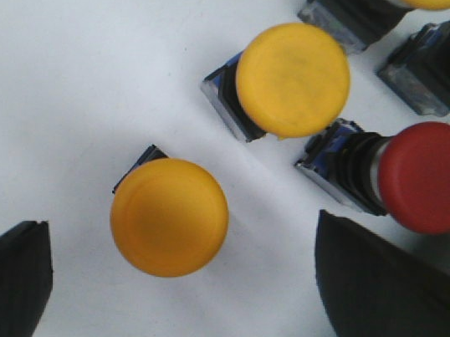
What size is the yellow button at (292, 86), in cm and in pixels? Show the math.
Physical span ≈ 3.7 cm
Endpoints: (292, 23), (292, 136)
Span in the image = 136 - 23 = 113 px
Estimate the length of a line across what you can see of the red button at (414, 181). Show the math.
Physical span ≈ 3.5 cm
Endpoints: (414, 125), (414, 230)
Span in the image = 230 - 125 = 105 px
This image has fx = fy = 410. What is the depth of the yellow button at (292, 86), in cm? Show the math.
Depth = focal length × physical span / span in the image = 410 × 3.7 / 113 = 13.4 cm
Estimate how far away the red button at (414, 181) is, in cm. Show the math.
Depth = focal length × physical span / span in the image = 410 × 3.5 / 105 = 13.7 cm
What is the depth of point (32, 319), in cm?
9.8
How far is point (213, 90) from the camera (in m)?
0.185
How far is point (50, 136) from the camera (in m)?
0.199
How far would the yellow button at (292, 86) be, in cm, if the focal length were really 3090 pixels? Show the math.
Depth = focal length × physical span / span in the image = 3090 × 3.7 / 113 = 101.2 cm
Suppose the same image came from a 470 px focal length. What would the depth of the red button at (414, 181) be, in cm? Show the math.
Depth = focal length × physical span / span in the image = 470 × 3.5 / 105 = 15.7 cm
